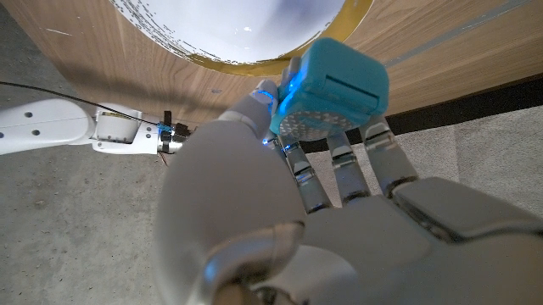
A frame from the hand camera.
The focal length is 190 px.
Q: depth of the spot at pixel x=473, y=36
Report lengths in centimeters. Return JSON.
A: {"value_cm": 24.3}
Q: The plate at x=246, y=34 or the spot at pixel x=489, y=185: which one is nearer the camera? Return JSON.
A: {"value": "plate at x=246, y=34"}
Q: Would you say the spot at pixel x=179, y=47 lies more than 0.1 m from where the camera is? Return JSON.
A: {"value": true}
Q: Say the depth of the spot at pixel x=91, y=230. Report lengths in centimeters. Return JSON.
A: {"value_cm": 63.0}
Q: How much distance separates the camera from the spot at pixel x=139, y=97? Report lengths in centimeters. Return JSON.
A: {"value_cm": 43.9}
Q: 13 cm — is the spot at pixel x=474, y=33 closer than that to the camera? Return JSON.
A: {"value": false}
